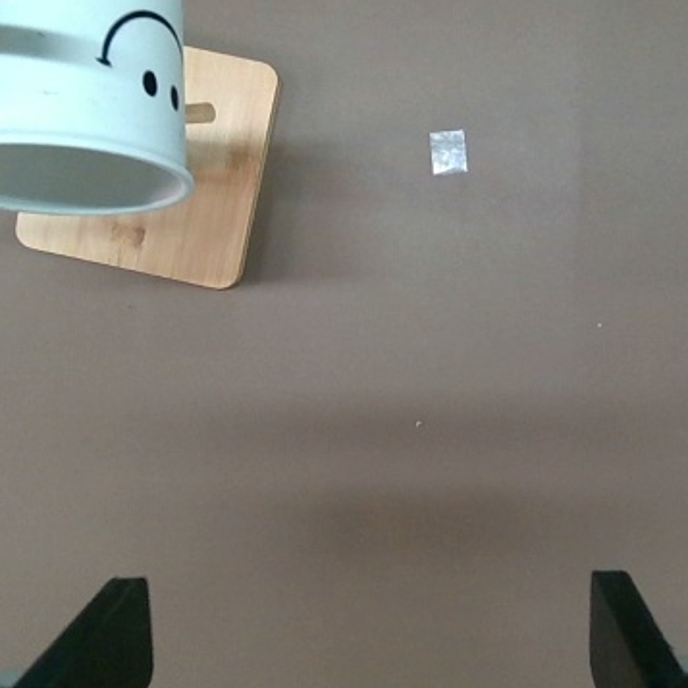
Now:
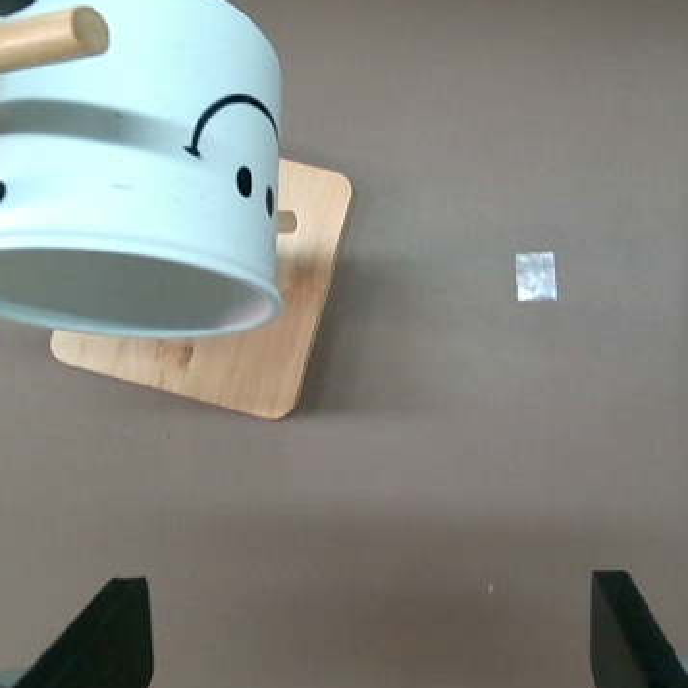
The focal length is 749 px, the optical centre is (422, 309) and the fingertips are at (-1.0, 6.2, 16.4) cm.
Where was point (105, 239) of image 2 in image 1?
[39, 135]
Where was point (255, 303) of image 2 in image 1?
[171, 183]
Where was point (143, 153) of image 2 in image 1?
[63, 64]
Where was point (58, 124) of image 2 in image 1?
out of view
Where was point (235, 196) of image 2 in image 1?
[143, 95]
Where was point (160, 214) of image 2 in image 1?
[82, 113]
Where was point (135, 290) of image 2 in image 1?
[71, 175]
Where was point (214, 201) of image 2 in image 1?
[126, 100]
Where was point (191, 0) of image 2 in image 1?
out of view
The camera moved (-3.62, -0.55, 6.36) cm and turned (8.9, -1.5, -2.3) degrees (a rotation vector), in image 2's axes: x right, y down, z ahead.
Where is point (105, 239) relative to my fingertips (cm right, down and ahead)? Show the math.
Match in image 1: (39, 135)
Lens distortion: small
Without the rotation = (39, 135) rotated by (-8.9, 1.5, 2.3) degrees = (77, 242)
Parallax in x = 77 - 105 = -28 px
Pixels from centre = 77 - 422 = -345 px
Depth = (focal length × move right - pixels from centre × move ahead) / parallax = (749 × (-3.62) - (-345) × 6.36) / (-28) = (-2711.38 - (-2194.2)) / (-28) = -517.18 / (-28) = 18.5 cm
Right of the camera = (x - centre x) × depth / focal length = (105 - 422) × 18.5 / 749 = -7.8 cm
Down from the camera = (y - centre y) × depth / focal length = (239 - 309) × 18.5 / 749 = -1.7 cm
Offset = (right, down, depth) - fingertips = (-7.8, -1.7, 18.5) - (-1.0, 6.2, 16.4) = (-6.8, -7.9, 2.1) cm
Would closing now pinch that exact spot? no
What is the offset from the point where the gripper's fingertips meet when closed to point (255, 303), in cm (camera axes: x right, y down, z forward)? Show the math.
Match in image 1: (171, 183)
Lens distortion: small
Without the rotation = (171, 183) rotated by (-8.9, 1.5, 2.3) degrees = (199, 292)
Parallax in x = 199 - 255 = -56 px
Pixels from centre = 199 - 422 = -223 px
Depth = (focal length × move right - pixels from centre × move ahead) / parallax = (749 × (-3.62) - (-223) × 6.36) / (-56) = (-2711.38 - (-1418.28)) / (-56) = -1293.1 / (-56) = 23.1 cm
Right of the camera = (x - centre x) × depth / focal length = (255 - 422) × 23.1 / 749 = -5.2 cm
Down from the camera = (y - centre y) × depth / focal length = (303 - 309) × 23.1 / 749 = -0.2 cm
Offset = (right, down, depth) - fingertips = (-5.2, -0.2, 23.1) - (-1.0, 6.2, 16.4) = (-4.2, -6.4, 6.7) cm
Would closing now pinch that exact spot? no
